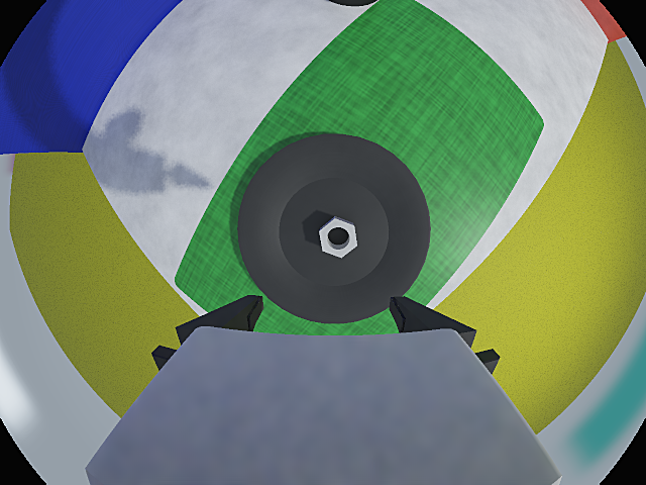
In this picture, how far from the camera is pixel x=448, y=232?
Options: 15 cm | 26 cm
26 cm
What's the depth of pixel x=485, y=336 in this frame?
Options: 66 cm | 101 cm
101 cm
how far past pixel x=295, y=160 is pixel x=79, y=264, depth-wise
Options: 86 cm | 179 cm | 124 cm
86 cm
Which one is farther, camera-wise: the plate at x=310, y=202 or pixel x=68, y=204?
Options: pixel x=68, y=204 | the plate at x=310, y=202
pixel x=68, y=204
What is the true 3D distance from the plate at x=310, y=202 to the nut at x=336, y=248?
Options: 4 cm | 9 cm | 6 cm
6 cm
